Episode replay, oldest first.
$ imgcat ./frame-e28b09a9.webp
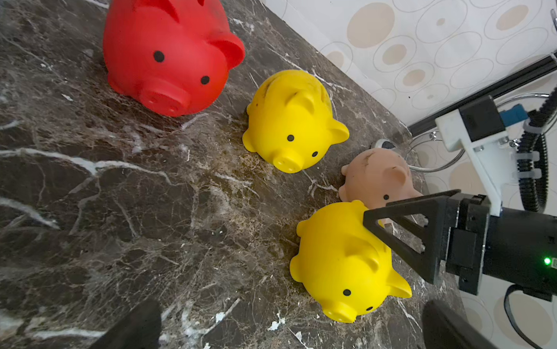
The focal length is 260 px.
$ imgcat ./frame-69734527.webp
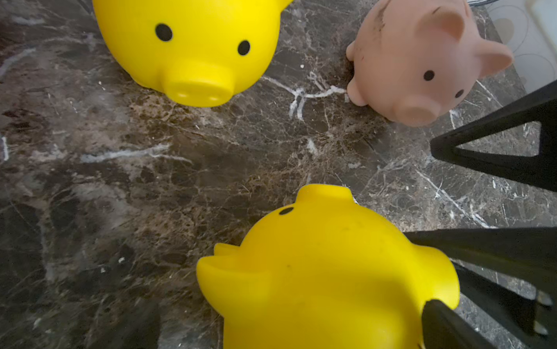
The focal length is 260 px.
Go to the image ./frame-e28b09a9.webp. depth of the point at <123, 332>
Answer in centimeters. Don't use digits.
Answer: Eight centimetres.
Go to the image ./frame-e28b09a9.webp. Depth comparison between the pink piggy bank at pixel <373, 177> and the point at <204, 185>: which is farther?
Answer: The pink piggy bank at pixel <373, 177>.
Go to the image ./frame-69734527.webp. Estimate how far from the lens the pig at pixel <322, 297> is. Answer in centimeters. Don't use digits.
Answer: Nine centimetres.
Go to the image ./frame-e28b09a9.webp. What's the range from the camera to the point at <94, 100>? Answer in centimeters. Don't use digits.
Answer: Twenty-three centimetres.
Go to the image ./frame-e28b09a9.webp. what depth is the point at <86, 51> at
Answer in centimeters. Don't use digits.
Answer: Twenty-four centimetres.
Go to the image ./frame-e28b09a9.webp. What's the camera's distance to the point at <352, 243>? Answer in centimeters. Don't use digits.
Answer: Twenty-six centimetres.
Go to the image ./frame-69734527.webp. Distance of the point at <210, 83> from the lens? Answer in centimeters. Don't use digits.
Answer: Thirteen centimetres.
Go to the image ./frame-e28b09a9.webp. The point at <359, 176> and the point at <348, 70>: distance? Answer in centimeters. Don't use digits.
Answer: Thirty-nine centimetres.
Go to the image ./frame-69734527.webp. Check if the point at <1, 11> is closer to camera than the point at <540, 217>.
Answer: Yes.
